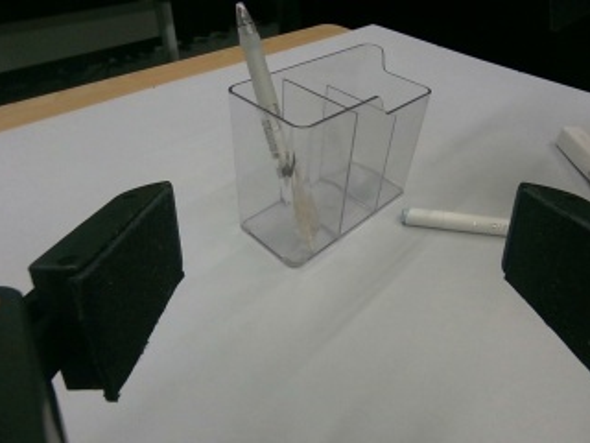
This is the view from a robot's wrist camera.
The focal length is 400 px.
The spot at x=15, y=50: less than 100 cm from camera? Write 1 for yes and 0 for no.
0
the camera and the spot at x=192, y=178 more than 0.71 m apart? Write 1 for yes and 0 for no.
0
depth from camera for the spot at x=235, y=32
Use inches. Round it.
103 in
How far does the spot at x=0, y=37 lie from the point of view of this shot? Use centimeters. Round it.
141 cm
